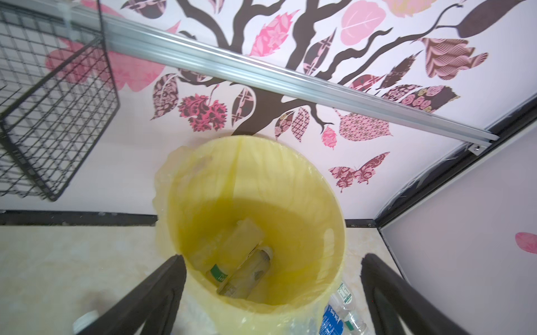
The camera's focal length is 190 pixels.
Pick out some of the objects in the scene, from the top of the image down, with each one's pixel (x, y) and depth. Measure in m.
metal rail: [124, 36], 0.217 m
clear plastic bottle: [245, 237], 0.466 m
clear plastic bottle: [240, 285], 0.425 m
clear plastic bottle: [343, 301], 0.450 m

